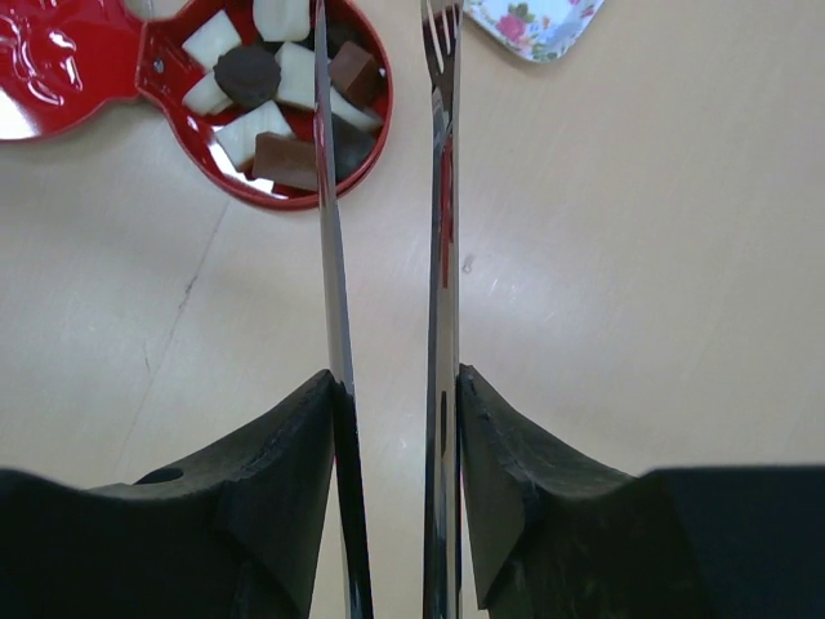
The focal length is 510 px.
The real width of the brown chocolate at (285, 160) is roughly 2.9 centimeters.
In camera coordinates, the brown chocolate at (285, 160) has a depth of 23.9 centimeters.
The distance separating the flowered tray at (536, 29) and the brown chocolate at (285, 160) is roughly 16.7 centimeters.
